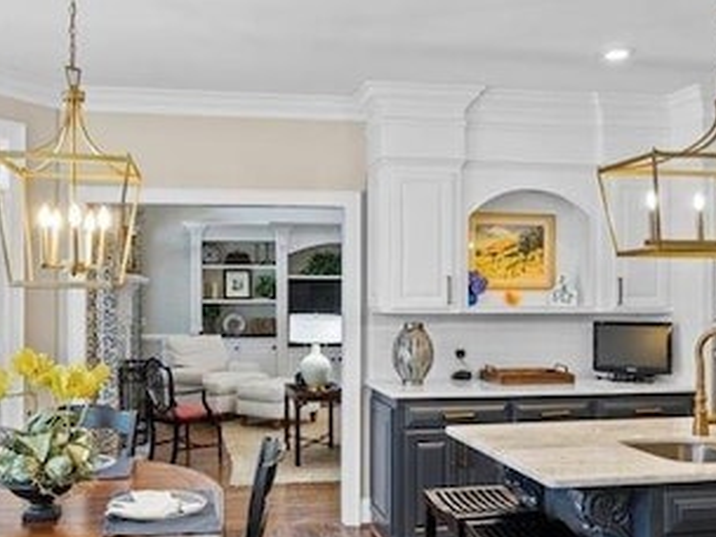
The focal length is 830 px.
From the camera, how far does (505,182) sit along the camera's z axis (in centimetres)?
527

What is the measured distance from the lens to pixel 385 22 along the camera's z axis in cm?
381

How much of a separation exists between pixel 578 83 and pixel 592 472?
300cm

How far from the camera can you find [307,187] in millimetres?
5211

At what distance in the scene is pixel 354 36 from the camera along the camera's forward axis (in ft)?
13.1

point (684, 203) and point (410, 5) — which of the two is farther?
point (684, 203)

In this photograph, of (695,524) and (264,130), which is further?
(264,130)

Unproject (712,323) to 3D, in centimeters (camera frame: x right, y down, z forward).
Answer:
(209, 33, 505)

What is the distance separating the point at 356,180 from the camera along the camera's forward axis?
5.28 m

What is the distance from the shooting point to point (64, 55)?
426 cm

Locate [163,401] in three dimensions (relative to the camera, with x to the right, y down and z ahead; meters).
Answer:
(-1.71, 1.17, 7.24)

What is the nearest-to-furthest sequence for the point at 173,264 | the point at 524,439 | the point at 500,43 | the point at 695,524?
the point at 695,524, the point at 524,439, the point at 500,43, the point at 173,264

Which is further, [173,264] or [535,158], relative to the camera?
[173,264]

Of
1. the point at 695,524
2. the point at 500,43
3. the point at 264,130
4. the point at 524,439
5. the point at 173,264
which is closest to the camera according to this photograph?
the point at 695,524

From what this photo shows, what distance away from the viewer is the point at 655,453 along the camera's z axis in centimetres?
320

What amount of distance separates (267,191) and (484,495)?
8.30 feet

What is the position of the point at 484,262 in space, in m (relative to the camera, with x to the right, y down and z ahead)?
(0.81, -0.04, 5.49)

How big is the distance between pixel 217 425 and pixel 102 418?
4.22m

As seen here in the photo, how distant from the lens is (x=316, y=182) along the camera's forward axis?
206 inches

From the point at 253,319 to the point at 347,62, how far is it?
6.18 metres

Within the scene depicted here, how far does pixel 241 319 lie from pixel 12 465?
784 cm

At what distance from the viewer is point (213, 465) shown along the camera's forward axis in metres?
6.90

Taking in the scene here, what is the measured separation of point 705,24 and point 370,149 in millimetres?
2013
